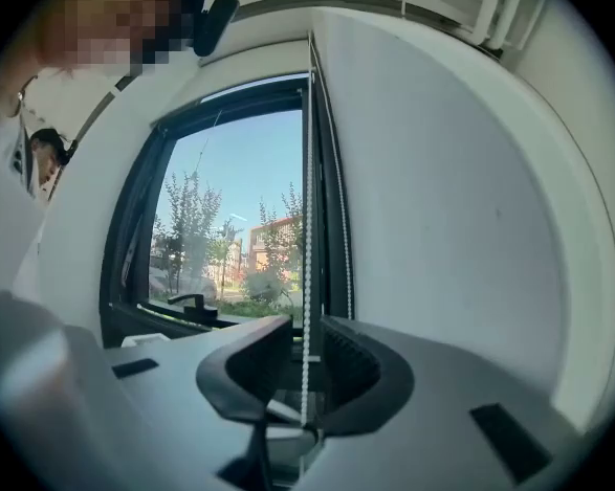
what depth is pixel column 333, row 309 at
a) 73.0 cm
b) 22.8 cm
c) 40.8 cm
b
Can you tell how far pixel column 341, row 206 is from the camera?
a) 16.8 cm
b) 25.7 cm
b
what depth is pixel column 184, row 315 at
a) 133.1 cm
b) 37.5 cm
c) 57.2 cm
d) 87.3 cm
b
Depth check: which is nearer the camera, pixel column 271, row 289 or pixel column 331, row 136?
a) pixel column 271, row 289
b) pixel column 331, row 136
b
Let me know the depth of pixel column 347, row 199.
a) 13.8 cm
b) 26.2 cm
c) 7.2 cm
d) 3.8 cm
b
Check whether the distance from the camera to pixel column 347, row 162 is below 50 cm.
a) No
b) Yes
b
